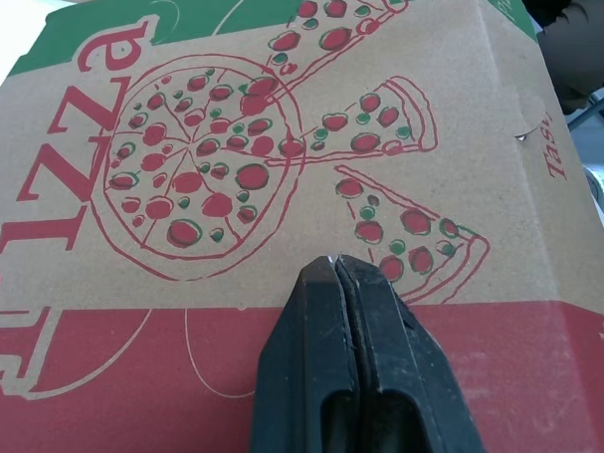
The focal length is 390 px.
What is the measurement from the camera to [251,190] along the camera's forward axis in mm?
124

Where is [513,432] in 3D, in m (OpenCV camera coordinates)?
(0.042, 0.041, 0.077)

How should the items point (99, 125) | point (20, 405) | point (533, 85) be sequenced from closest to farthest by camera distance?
point (20, 405) → point (533, 85) → point (99, 125)

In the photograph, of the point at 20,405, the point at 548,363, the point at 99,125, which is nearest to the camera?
the point at 548,363

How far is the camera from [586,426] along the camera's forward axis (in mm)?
75

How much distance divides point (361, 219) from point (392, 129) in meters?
0.033

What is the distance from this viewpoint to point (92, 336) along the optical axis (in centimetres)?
11.0

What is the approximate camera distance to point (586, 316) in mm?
88

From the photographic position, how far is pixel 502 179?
0.107m

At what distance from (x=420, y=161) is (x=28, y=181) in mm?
142

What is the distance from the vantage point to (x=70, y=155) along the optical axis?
0.490 feet

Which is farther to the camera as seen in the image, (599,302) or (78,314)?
(78,314)

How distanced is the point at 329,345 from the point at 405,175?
0.218 feet

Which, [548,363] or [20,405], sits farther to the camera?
[20,405]

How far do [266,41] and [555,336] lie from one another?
14.1 centimetres

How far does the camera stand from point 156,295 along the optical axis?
112 mm

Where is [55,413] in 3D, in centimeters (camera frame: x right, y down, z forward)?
(-6.4, 4.9, 10.0)

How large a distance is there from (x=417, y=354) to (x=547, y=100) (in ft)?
0.337

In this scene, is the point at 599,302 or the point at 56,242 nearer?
the point at 599,302

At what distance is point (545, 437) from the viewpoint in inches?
2.97

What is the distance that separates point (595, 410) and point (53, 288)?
5.65 inches

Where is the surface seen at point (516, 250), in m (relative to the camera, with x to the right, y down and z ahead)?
(0.053, 0.006, 0.096)

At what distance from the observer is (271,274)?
0.108 metres
